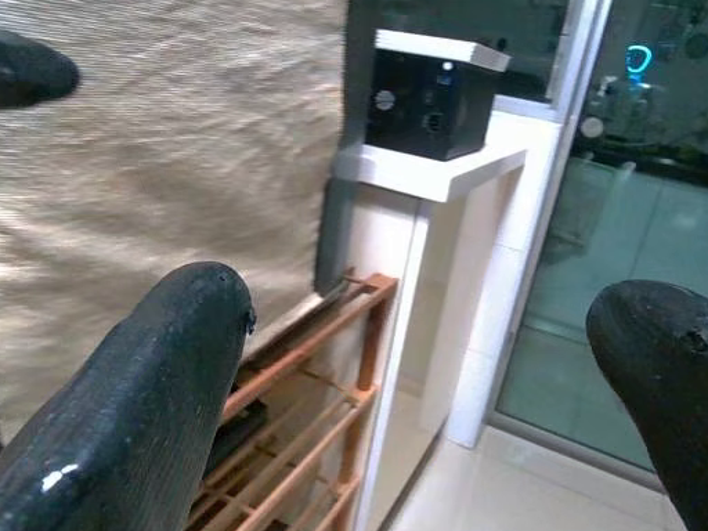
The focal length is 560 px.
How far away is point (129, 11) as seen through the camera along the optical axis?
29.1 cm

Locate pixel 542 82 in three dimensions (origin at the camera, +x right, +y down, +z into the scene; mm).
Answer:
(355, -345, 1016)

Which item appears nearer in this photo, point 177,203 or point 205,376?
point 205,376

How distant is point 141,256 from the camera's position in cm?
34.6

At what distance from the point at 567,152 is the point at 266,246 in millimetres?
842

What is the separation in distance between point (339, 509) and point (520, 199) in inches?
25.32

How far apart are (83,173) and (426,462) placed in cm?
106.1

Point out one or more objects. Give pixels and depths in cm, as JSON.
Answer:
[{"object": "black box", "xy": [430, 103], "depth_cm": 74.6}, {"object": "white ledge", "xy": [437, 168], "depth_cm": 72.5}]

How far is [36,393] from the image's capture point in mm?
315

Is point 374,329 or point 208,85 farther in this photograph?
point 374,329

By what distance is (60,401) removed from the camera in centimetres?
6.2

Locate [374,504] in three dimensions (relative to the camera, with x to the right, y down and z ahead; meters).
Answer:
(0.033, 0.383, 0.905)

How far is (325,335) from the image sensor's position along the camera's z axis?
591 mm

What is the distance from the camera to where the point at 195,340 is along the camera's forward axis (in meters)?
0.078

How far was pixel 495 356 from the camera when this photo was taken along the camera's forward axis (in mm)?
1163

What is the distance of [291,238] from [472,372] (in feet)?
2.624

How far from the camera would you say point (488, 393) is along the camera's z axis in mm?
1203

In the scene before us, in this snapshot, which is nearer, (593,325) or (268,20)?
(593,325)
